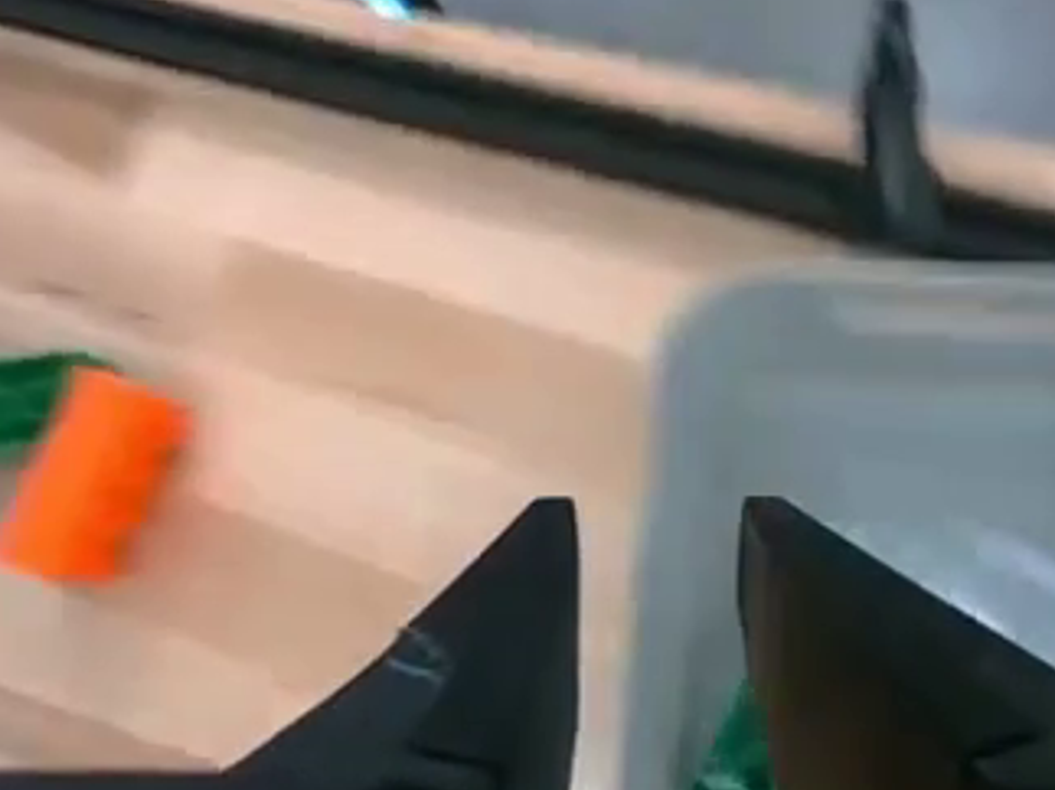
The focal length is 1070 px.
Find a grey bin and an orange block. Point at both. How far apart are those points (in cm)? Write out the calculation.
Grey bin: pixel (1030, 426), depth ≈ 29.7 cm
Orange block: pixel (109, 445), depth ≈ 32.8 cm
Difference in the image plane ≈ 27.1 cm
Depth difference = 32.8 − 29.7 = 3.1 cm
Total distance = √(difference in the image plane² + depth difference²) = √(27.1² + 3.1²) = 27.3 cm
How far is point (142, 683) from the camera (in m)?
0.337
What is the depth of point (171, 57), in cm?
38.7
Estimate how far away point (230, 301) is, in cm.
36.4
